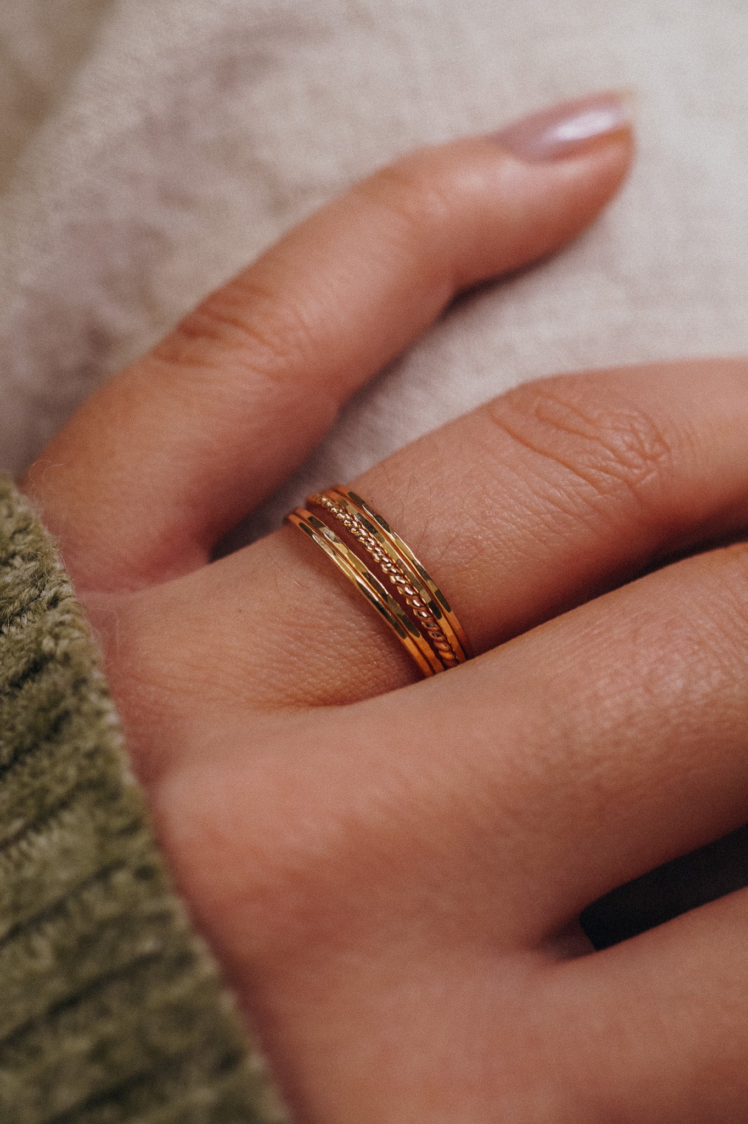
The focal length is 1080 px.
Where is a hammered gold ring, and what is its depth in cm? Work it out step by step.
Location: (385, 577)
Edge pixels: (316, 494), (460, 662)
Size in the image = √((460 - 316)² + (662 - 494)²) = 221 px
Actual size ≈ 1.8 cm
Distance = focal length × actual size / size in the image = 1080 × 1.8 / 221 = 8.8 cm
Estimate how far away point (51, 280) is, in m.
0.107
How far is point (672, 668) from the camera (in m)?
0.083
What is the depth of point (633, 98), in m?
0.108
